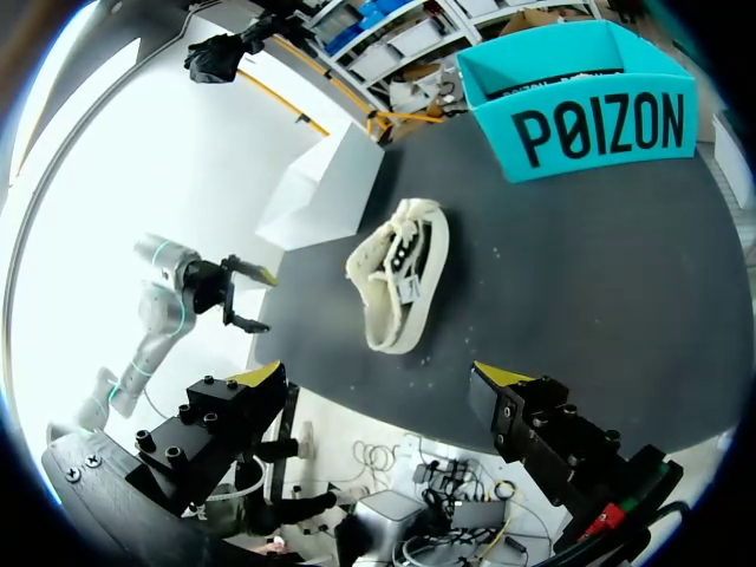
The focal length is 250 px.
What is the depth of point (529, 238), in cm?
29.8
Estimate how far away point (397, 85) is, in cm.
196.6
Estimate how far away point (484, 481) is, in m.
0.638
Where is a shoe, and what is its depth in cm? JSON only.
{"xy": [402, 277], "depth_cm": 33.6}
